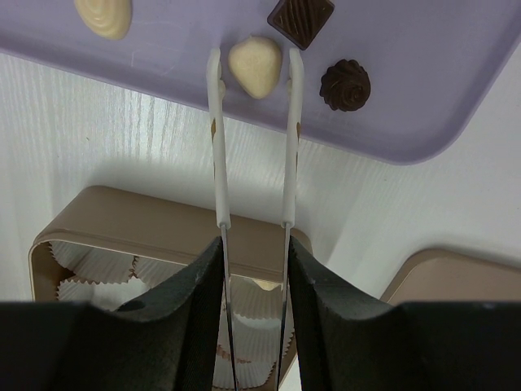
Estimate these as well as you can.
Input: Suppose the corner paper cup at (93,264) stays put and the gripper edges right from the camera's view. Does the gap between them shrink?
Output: No.
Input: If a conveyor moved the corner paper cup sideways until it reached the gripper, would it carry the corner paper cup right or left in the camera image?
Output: Right.
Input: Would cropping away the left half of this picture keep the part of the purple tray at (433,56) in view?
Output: Yes.
